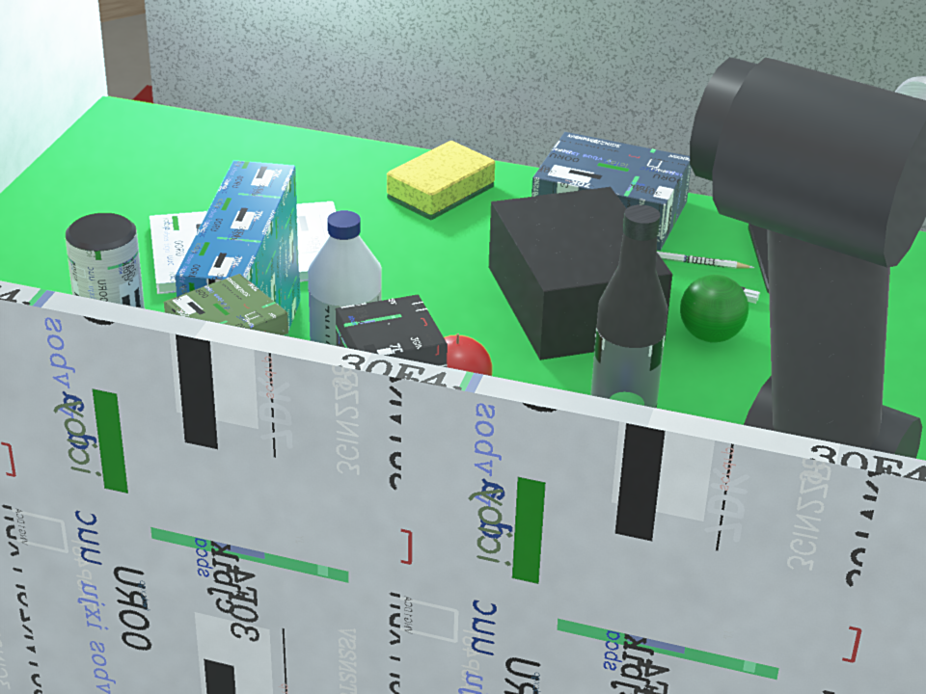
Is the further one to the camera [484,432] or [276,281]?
[276,281]

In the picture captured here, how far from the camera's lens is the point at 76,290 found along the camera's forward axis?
1607 mm

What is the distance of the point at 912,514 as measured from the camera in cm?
100.5

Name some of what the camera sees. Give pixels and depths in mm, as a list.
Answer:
- box [559, 264]: 1640 mm
- pencil [702, 260]: 1793 mm

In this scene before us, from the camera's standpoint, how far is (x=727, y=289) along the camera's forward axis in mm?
1643

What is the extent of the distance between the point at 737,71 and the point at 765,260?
44.1 cm

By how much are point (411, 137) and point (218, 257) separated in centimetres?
73.5

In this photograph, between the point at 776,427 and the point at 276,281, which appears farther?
the point at 276,281

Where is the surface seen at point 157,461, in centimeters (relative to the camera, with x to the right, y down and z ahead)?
(-20.7, 7.8, 116.0)

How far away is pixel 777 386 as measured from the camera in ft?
3.99

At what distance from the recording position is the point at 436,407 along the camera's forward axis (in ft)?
3.49

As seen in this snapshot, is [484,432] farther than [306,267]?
No

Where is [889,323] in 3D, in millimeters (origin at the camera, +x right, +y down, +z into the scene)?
(429, -24, 1716)

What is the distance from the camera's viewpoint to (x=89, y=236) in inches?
62.28

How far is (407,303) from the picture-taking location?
4.404 ft

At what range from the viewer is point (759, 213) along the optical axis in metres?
1.05

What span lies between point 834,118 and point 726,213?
0.322 feet

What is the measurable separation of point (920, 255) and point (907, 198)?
2.738 ft
